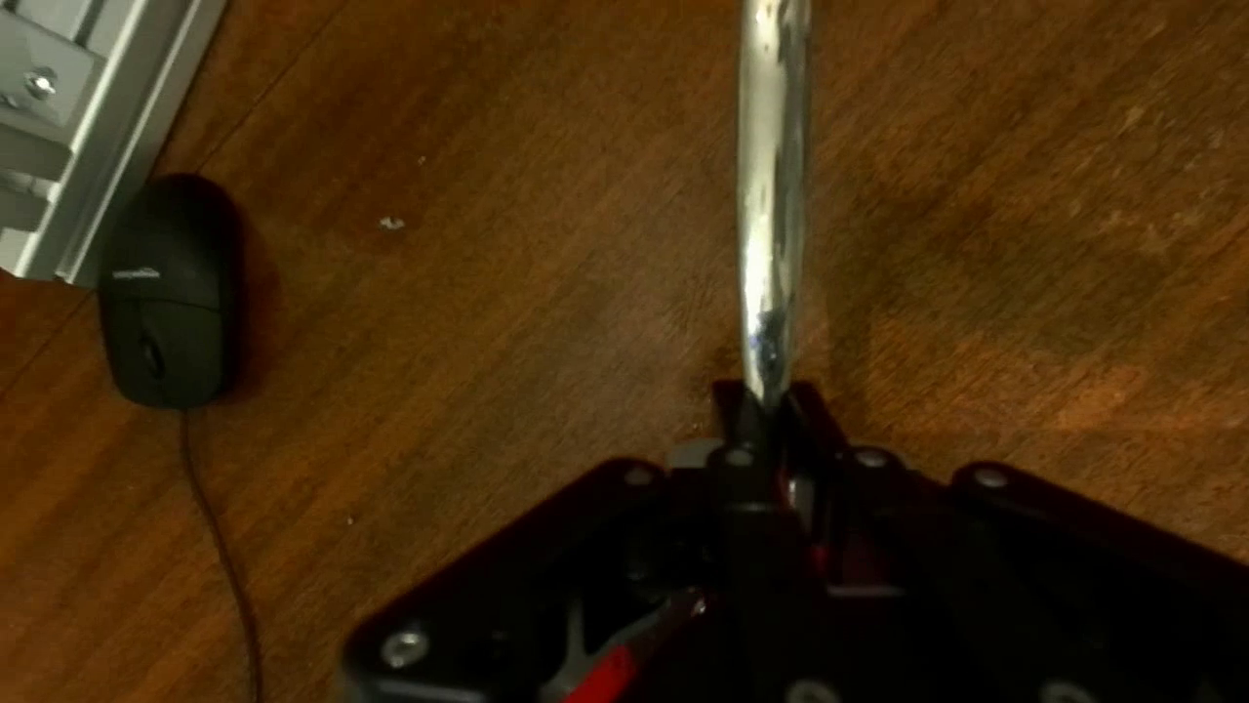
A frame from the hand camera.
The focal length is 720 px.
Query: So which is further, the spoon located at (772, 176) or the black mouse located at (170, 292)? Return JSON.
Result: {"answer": "black mouse"}
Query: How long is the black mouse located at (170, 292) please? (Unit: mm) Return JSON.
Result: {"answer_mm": 104}
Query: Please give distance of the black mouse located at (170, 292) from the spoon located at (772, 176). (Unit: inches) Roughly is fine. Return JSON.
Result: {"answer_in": 11}
